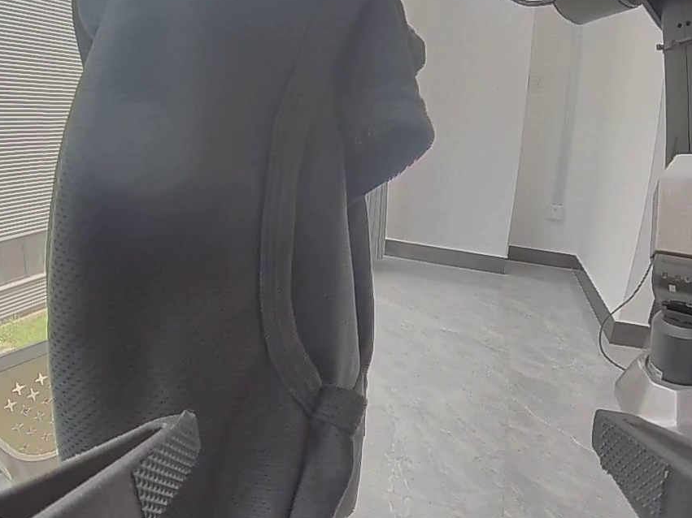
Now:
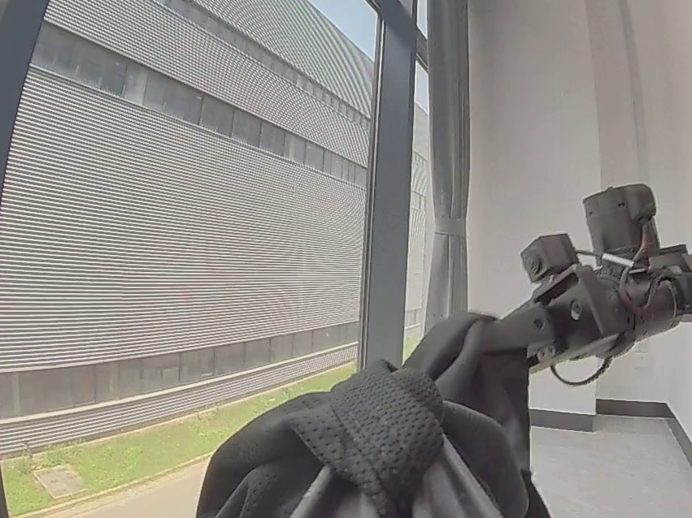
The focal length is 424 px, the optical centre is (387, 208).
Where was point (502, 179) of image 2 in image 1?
[433, 20]
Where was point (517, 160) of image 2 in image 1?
[450, 2]
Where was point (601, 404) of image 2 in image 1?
[513, 250]
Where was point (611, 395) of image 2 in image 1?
[523, 242]
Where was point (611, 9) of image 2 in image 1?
out of view
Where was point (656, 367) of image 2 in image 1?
[568, 221]
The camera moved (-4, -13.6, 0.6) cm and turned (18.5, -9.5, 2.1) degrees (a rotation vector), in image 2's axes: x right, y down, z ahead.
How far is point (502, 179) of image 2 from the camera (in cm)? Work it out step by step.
In image 1: (433, 20)
Lens distortion: too large to triangulate
Estimated depth ≈ 225.2 cm
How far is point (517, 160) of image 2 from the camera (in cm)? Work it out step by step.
In image 1: (450, 2)
Lens distortion: too large to triangulate
Estimated depth ≈ 223.9 cm
